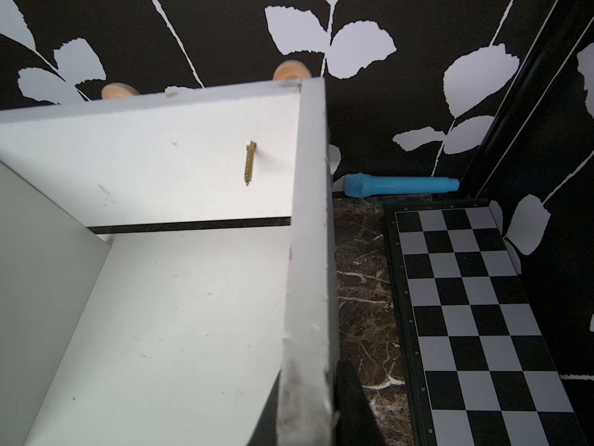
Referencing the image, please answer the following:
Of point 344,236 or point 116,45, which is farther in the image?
point 344,236

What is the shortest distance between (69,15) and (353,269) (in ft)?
1.653

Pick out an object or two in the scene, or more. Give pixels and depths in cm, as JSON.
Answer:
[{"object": "checkered board", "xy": [473, 308], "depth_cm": 33.7}]

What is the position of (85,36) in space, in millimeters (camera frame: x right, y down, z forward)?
(-271, -223, 344)

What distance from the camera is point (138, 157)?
150 millimetres

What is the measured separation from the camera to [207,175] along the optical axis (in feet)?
0.517

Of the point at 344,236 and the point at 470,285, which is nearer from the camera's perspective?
the point at 470,285

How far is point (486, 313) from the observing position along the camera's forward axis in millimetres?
331

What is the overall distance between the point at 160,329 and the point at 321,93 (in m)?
0.181

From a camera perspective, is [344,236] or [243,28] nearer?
[243,28]

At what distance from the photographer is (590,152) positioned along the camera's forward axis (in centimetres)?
26.5

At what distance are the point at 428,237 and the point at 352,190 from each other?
16.7cm

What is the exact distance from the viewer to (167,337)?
180 mm

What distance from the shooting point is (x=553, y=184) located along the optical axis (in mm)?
315

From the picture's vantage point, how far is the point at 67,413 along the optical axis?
0.164 meters

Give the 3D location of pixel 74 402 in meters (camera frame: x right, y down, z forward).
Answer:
(-0.142, 0.107, 0.167)

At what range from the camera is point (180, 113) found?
0.129 meters

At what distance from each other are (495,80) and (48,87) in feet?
2.167
